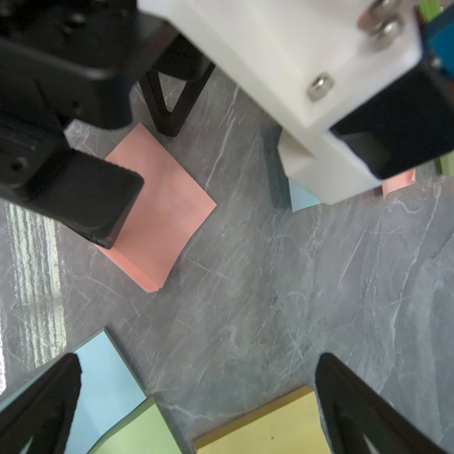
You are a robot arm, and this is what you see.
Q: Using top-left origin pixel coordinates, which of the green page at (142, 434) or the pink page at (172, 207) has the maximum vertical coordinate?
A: The green page
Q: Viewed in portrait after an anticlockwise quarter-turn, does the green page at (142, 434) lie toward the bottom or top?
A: Bottom
